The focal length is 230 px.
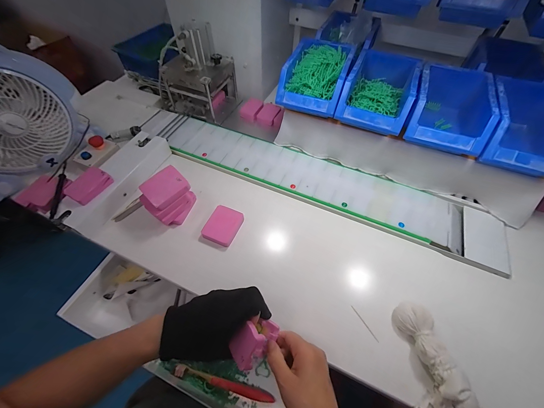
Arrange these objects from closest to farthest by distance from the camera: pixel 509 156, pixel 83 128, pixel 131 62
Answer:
pixel 509 156
pixel 83 128
pixel 131 62

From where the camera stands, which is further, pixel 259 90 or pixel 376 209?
pixel 259 90

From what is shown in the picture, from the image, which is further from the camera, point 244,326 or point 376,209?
point 376,209

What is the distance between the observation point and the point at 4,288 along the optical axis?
45.31 inches

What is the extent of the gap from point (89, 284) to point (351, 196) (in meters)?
0.55

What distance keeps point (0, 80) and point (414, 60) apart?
0.83m

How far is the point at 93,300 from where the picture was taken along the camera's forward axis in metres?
0.46

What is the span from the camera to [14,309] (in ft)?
3.83

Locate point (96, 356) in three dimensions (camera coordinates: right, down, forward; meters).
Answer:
(-0.206, 0.179, 0.276)

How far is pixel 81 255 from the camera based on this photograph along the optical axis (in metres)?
1.26

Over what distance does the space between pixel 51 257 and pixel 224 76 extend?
4.392 feet

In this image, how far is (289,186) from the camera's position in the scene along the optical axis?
20.29 inches

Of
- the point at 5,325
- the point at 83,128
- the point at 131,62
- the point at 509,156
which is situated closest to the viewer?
the point at 509,156

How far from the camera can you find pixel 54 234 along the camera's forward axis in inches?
47.53

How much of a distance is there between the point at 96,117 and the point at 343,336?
967 millimetres

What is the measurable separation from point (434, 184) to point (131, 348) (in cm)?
60.0

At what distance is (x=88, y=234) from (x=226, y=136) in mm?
359

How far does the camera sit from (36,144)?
486 millimetres

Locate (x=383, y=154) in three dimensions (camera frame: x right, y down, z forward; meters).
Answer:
(0.238, -0.105, 0.499)

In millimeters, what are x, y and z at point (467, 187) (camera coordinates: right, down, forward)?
(418, -35, 501)

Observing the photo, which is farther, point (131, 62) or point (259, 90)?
point (131, 62)

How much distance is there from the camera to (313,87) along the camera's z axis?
467 mm

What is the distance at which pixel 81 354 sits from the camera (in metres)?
0.28
